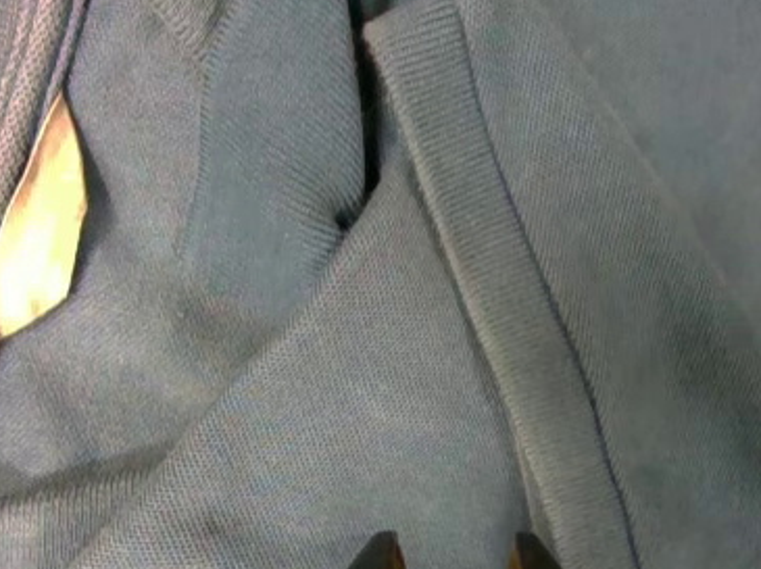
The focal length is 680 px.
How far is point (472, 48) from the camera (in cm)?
13.9
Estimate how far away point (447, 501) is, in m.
0.157
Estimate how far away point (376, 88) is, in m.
0.140
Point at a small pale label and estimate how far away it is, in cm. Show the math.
Position in the image: (34, 221)
Opposite edges: (19, 329), (65, 98)
Size in the image = sqrt((65 - 19)**2 + (329 - 98)**2) = 236 px
Physical size ~ 4.8 cm
Distance from the camera = focal length * physical size / size in the image = 680 * 4.8 / 236 = 13.8 cm
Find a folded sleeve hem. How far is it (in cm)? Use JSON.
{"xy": [503, 305], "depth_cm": 14.9}
